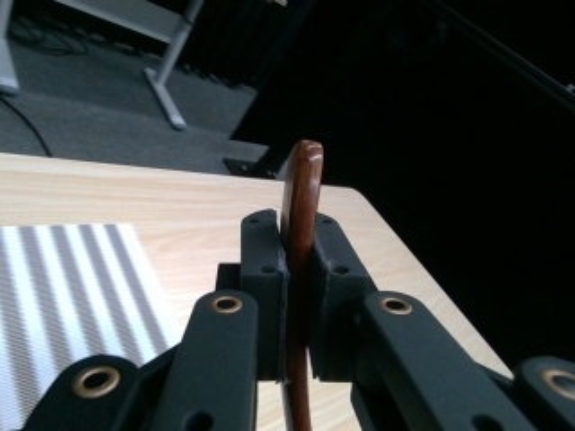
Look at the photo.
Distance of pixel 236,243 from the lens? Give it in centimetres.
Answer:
42
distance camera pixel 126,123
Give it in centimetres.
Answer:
161
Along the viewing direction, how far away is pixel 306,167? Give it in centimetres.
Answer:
9
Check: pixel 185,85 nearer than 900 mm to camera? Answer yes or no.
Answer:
No.
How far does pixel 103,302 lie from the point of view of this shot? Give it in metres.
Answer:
0.28
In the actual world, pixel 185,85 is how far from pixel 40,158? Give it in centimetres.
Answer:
205
